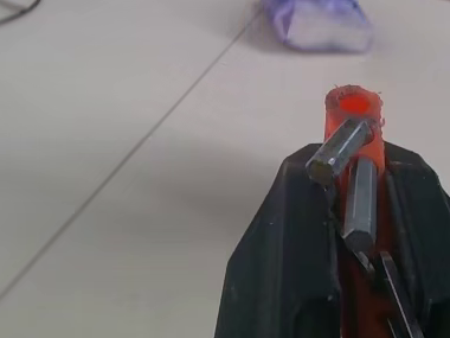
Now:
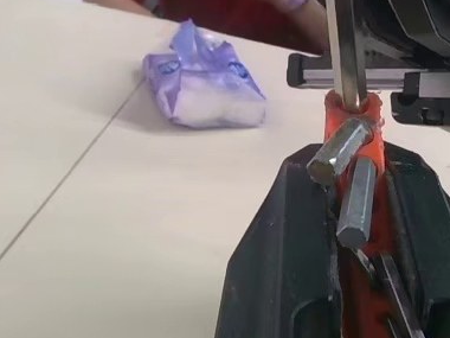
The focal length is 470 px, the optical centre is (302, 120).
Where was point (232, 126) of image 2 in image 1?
[340, 50]
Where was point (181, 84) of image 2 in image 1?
[295, 11]
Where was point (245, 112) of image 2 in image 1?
[352, 38]
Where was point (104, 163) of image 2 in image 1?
[226, 75]
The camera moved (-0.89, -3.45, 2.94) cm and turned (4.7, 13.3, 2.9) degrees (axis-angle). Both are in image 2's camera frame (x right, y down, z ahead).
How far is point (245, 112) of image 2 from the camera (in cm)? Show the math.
Same point in image 1: (352, 38)
Lens distortion: small
Corrected for the turn = (352, 38) rotated by (-4.7, -13.3, -2.9) degrees = (239, 78)
Disparity in y = 78 - 112 = -34 px
Pixels from centre = 78 - 120 = -42 px
Depth = (focal length * move down - pixels from centre * move ahead) / disparity = (470 * (-3.45) - (-42) * 2.94) / (-34) = (-1621.5 - (-123.48)) / (-34) = -1498.02 / (-34) = 44.1 cm
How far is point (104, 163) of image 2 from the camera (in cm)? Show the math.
Same point in image 1: (226, 75)
Lens distortion: small
Corrected for the turn = (226, 75) rotated by (-4.7, -13.3, -2.9) degrees = (107, 119)
Disparity in y = 119 - 163 = -44 px
Pixels from centre = 119 - 120 = -1 px
Depth = (focal length * move down - pixels from centre * move ahead) / disparity = (470 * (-3.45) - (-1) * 2.94) / (-44) = (-1621.5 - (-2.94)) / (-44) = -1618.56 / (-44) = 36.8 cm
